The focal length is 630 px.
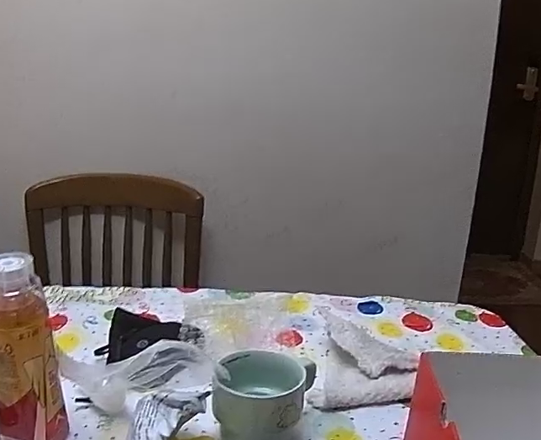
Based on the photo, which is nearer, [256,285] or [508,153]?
[256,285]

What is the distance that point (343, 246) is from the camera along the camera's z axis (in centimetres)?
164.9

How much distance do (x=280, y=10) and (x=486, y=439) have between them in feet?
3.812

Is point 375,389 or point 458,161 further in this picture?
point 458,161

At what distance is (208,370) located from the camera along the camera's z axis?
709 mm

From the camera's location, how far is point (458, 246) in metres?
1.695

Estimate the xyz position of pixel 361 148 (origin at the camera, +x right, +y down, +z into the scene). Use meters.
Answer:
(0.228, -0.184, 1.585)

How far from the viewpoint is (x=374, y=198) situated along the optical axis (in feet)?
5.333

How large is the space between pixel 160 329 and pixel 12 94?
3.181 feet

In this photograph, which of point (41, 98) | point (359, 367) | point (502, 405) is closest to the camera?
point (502, 405)

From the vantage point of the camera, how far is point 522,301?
292.6 centimetres

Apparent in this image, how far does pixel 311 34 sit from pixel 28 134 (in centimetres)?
72.3

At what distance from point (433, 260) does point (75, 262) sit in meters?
0.957

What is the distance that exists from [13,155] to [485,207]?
262.4 cm

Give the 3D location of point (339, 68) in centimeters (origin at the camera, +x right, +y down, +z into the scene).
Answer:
(16.5, -37.7, 152.2)

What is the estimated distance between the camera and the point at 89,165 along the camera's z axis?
151.2cm

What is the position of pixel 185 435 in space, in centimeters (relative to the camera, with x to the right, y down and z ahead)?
(-8.5, 20.6, 58.4)

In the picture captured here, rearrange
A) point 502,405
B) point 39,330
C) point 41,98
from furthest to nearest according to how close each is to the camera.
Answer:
point 41,98 → point 502,405 → point 39,330

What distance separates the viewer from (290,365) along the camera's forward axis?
60.1cm

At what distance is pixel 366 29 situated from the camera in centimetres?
150.0

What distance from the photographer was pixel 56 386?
1.788 ft

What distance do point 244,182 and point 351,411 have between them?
985 millimetres

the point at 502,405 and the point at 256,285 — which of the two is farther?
the point at 256,285
